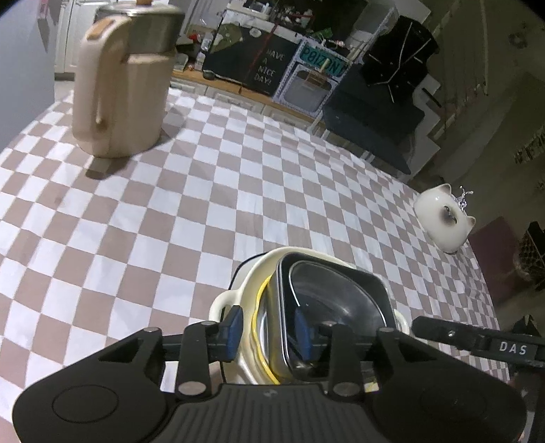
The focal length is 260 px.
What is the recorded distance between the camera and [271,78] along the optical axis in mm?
1846

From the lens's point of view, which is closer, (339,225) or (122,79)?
(122,79)

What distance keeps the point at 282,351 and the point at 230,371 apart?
4.5 centimetres

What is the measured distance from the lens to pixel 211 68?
1.80 meters

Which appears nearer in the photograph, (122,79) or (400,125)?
(122,79)

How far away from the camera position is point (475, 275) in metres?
0.61

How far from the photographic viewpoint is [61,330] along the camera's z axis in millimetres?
171

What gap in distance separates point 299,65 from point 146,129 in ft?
5.83

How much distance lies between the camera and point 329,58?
1667mm

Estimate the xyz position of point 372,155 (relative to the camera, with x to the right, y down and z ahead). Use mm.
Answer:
(733, -501, 1804)

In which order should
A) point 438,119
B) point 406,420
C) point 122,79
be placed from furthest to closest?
point 438,119, point 122,79, point 406,420

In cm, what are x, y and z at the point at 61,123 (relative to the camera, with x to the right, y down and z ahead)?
(-36.1, -18.5, 32.3)

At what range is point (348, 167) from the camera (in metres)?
0.59

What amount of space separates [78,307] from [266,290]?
0.610 ft

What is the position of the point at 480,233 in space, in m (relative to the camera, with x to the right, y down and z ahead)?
(2.124, 0.048, 2.063)

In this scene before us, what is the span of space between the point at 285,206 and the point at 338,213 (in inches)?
4.35

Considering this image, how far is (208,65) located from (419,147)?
77.84 inches

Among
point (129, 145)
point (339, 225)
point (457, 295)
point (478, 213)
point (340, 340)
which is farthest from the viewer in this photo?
point (478, 213)

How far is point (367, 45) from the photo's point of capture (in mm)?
1534

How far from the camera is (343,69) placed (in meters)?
1.72

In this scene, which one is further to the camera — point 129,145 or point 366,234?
point 366,234

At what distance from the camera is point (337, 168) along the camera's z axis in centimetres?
56.8

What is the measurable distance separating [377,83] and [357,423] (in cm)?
215.1
